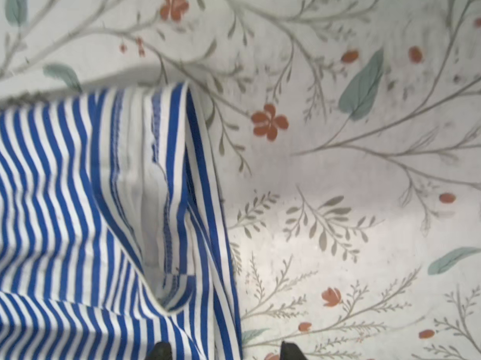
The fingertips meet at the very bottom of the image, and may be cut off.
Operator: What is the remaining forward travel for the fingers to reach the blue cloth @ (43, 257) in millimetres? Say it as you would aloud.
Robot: Seventy-six millimetres.
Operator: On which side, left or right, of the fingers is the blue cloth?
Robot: Left.
